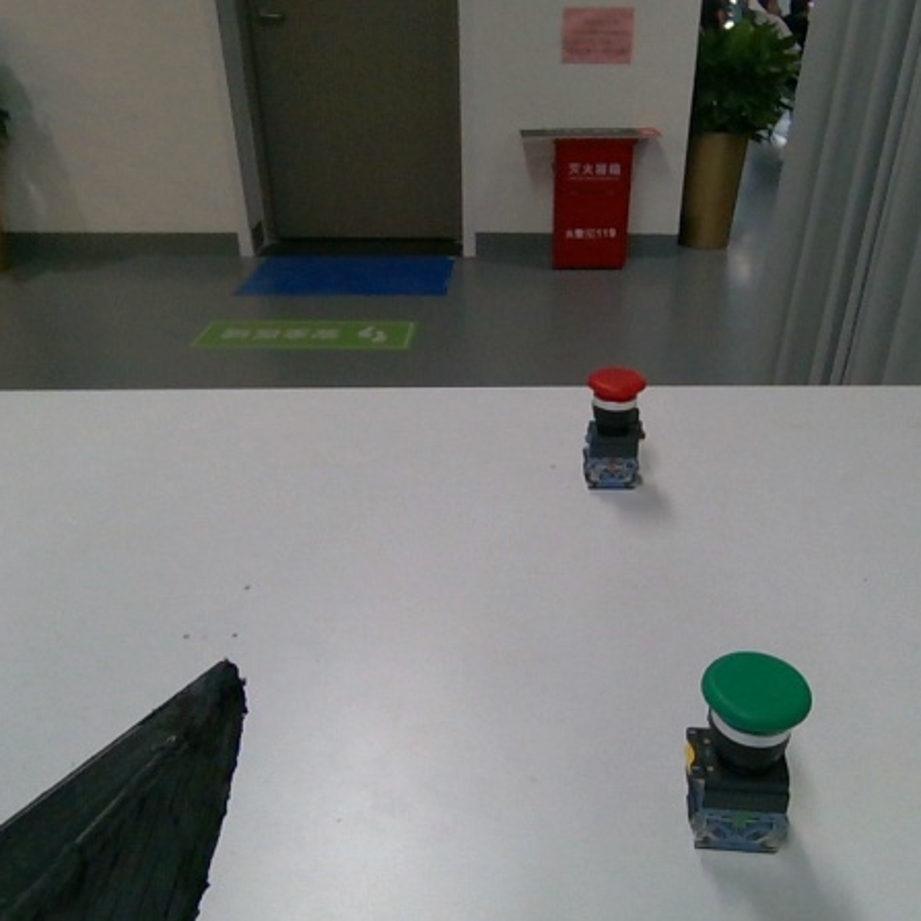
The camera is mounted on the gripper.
In the gripper's camera frame: up or down to point at the green disc seen at (757, 691)? -> Down
What left-right shift would put the TCP in line with the red button seen at (615, 382)? -> Right 0.058 m
What advance is still needed to bring the fingertips level with the red button seen at (615, 382)? -> 0.414 m
Tool tip moves 0.07 m along its heading. Still short of the green disc seen at (757, 691) afterwards? Reply YES or NO. -> YES
Checking alignment with the green disc seen at (757, 691): does the arm go left or right? -> Right
